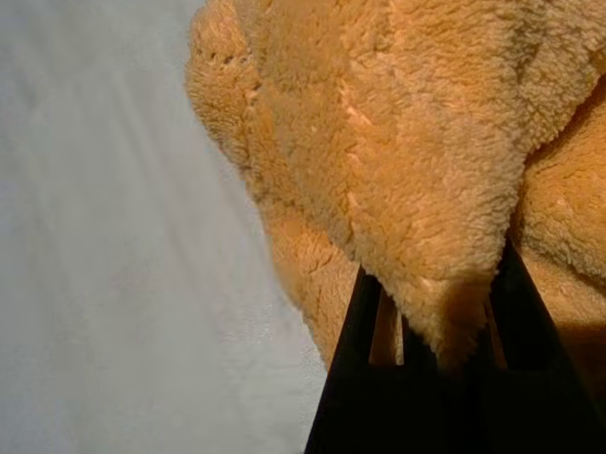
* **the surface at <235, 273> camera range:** 16.9 centimeters
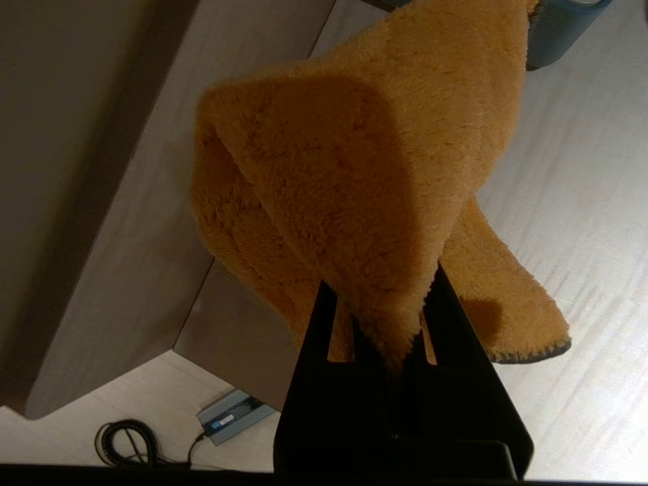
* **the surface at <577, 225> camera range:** 31.5 centimeters
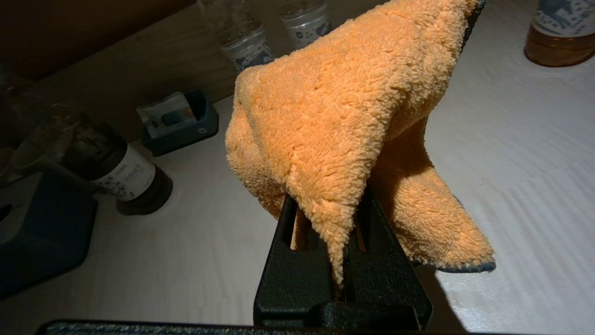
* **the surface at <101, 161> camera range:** 33.9 centimeters
